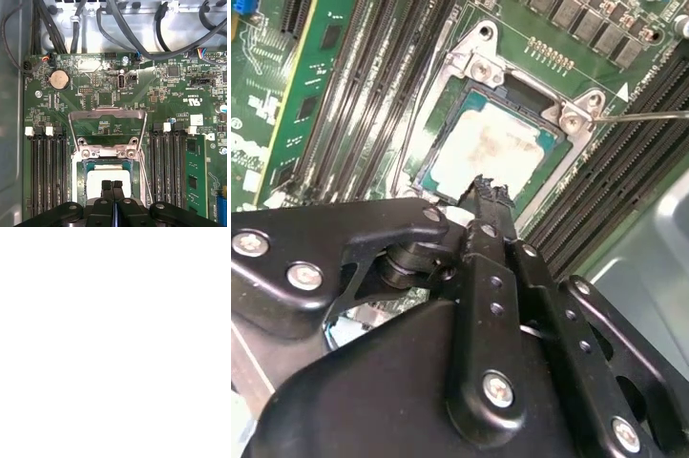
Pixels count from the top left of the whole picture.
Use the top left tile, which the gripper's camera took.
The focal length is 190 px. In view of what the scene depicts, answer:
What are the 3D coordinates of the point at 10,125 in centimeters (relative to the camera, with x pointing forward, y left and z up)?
(17.5, 9.9, -1.1)

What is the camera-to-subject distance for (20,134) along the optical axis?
0.623ft

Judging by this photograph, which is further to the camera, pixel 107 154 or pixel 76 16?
pixel 76 16

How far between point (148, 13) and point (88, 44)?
0.261 ft

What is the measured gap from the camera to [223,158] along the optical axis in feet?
0.660

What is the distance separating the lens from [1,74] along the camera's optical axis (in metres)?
0.161

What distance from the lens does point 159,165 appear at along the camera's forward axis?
0.196 meters

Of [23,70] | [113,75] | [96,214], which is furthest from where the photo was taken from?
[113,75]

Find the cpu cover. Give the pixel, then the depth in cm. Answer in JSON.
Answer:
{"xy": [107, 114], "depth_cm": 19.8}

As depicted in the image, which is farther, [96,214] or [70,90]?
[70,90]

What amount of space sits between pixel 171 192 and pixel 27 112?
17.3 cm

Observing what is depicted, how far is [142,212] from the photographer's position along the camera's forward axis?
0.099 metres

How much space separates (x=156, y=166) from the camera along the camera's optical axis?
0.196m

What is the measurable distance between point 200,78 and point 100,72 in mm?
106

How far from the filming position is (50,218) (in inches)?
3.57

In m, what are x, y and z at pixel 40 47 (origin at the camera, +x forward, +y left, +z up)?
(0.218, 0.087, 0.079)

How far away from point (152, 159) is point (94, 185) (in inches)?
2.56

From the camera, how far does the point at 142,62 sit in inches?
8.11
